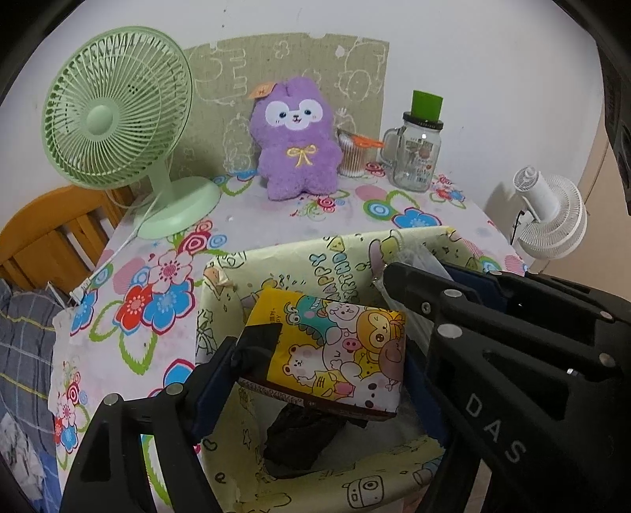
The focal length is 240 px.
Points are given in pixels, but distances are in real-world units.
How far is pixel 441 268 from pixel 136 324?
0.986ft

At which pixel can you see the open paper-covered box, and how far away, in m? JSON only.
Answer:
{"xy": [316, 253], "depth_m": 0.164}

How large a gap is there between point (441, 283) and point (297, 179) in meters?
0.310

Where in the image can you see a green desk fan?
(118, 118)

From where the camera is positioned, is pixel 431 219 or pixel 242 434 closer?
pixel 242 434

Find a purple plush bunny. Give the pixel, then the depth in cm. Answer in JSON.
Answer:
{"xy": [296, 138], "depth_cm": 31.9}

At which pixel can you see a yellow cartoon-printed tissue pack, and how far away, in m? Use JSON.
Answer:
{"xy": [335, 351], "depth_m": 0.096}

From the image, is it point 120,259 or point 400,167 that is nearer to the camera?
point 120,259

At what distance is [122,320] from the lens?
0.219 m

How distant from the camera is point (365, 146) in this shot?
0.357 meters

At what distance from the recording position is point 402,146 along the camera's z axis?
0.354m

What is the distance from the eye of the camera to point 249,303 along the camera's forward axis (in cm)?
18.3

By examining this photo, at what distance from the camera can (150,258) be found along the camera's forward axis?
287 millimetres

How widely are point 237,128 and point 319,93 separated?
0.551ft

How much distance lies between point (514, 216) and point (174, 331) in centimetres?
106.8

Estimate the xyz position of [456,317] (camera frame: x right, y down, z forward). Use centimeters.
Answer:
(4.3, 1.3, 6.6)

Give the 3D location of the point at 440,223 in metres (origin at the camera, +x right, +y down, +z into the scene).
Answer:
(0.194, -0.084, 0.345)

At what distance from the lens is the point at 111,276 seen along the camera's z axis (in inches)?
10.37

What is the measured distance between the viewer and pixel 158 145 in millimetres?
211

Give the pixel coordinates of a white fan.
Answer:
[548,213]

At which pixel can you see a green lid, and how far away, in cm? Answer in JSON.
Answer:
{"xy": [426, 106], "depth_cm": 29.0}

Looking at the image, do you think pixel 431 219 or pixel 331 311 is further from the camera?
pixel 431 219

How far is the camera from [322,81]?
341 mm
